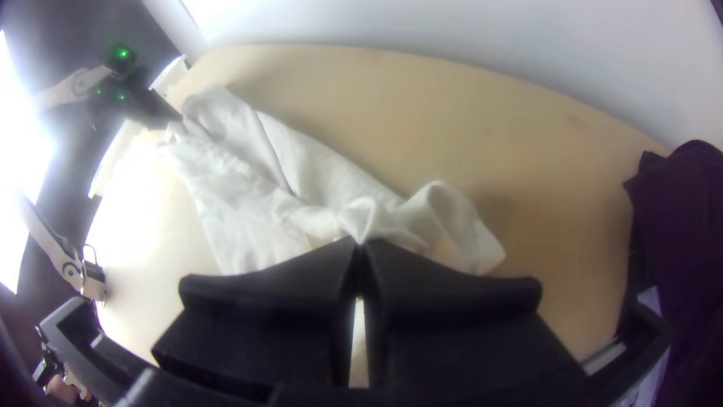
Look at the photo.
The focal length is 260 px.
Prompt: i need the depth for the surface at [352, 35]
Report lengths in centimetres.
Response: 51.0cm

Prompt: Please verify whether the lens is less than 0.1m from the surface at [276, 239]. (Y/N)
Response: N

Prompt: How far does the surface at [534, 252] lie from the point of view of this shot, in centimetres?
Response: 18.6cm

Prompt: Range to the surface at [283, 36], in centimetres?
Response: 62.9cm

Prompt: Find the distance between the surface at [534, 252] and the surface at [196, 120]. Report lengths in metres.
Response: 0.509m

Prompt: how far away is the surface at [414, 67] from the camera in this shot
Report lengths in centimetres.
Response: 33.5cm

